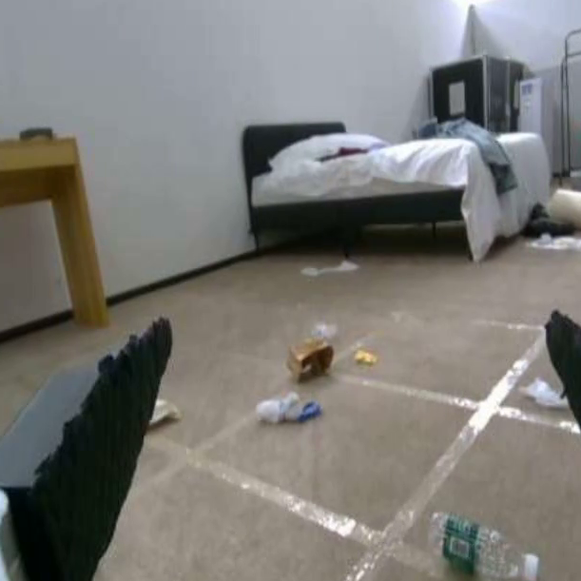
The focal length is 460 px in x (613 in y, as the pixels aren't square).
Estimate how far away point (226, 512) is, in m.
1.027
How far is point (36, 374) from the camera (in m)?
2.066
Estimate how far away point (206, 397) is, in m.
1.590
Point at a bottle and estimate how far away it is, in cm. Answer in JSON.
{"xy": [474, 549], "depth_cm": 76.2}
